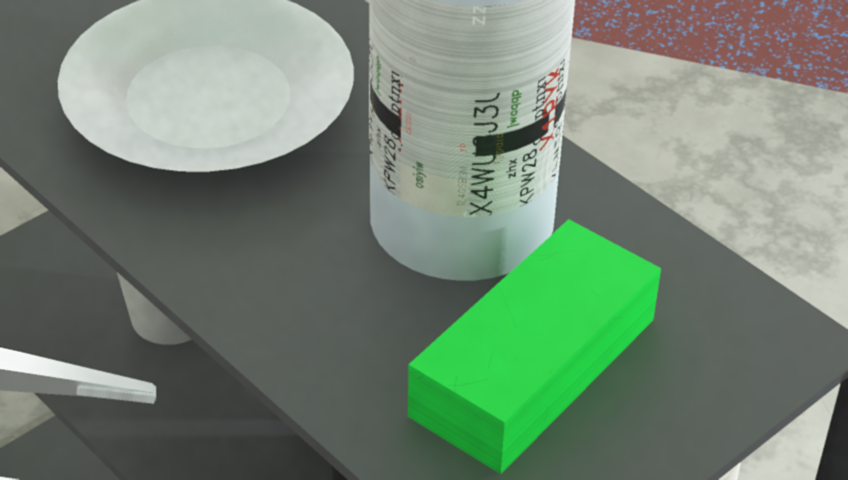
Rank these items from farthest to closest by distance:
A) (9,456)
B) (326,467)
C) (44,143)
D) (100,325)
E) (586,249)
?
(9,456) > (100,325) > (326,467) > (44,143) > (586,249)

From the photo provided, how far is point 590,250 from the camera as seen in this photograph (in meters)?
0.801

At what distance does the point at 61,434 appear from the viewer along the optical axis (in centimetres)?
122.2

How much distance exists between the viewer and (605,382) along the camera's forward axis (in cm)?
78.8

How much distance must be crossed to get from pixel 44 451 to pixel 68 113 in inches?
15.41

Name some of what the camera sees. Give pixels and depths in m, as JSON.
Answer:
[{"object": "plate", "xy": [205, 82], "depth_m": 0.928}]

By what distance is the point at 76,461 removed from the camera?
1.206m

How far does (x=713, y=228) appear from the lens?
1394 mm

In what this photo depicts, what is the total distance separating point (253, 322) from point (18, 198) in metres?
0.643

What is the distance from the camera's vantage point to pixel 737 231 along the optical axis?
139.2 centimetres

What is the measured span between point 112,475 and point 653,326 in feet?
1.664

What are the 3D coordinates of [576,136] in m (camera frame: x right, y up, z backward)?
(0.124, 0.084, -1.470)

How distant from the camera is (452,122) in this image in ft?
2.520

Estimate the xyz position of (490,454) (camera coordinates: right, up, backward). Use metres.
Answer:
(0.027, -0.089, -0.747)

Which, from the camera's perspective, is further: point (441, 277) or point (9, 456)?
point (9, 456)

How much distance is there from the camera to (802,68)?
2.518 meters

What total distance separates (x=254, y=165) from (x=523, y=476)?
9.05 inches

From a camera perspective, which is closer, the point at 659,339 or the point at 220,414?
the point at 659,339
